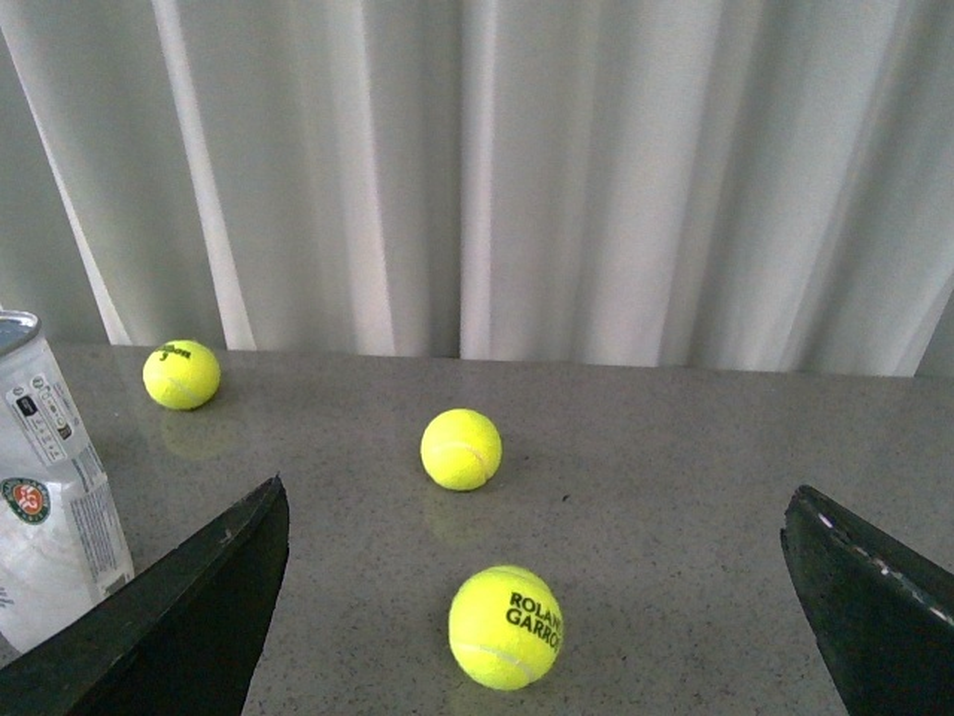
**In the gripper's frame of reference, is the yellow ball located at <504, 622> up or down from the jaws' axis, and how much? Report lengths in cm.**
down 21.5 centimeters

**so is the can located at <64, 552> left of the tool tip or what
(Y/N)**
Y

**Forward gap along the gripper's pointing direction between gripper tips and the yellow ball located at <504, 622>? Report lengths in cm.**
13.5 centimeters

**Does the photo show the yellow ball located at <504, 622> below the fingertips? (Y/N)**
Y

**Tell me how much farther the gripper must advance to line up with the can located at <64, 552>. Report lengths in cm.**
14.7 centimeters

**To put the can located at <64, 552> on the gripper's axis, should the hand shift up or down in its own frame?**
down

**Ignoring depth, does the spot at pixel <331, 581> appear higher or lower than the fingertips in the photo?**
lower

